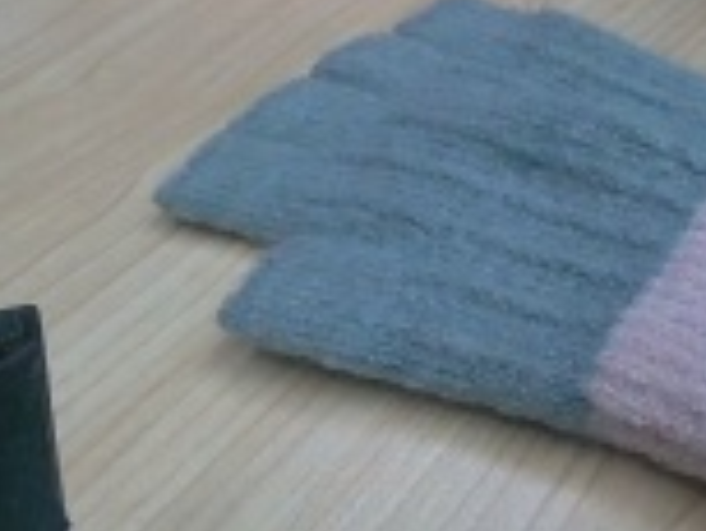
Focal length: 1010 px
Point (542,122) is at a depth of 19 cm.
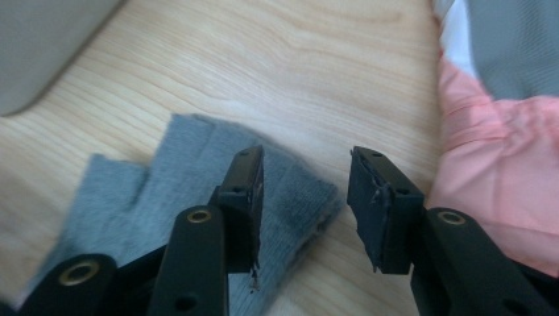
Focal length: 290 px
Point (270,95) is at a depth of 17 cm.
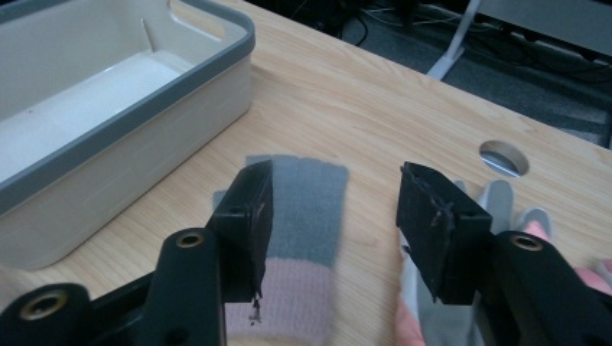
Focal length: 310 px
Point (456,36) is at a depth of 140 cm.
